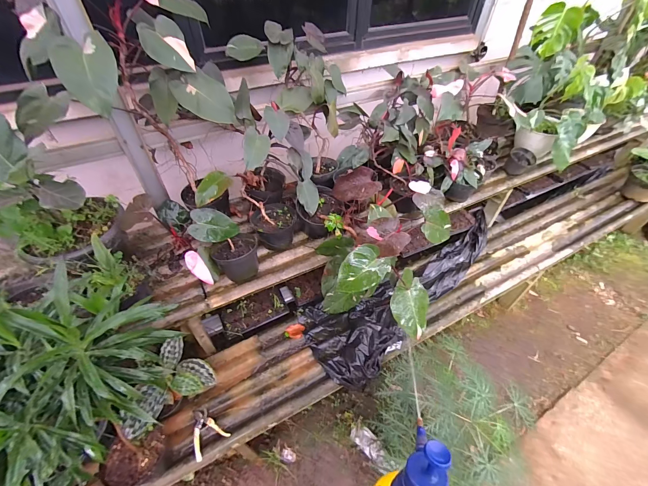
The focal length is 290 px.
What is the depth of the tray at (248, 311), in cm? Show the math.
Edge pixels: (207, 333), (292, 293)
Physical span ≈ 40.2 cm
Span in pixels = √((292 - 207)² + (333 - 293)²) = 94 px
Depth = focal length × physical span / span in pixels = 290 × 40.2 / 94 = 124.0 cm
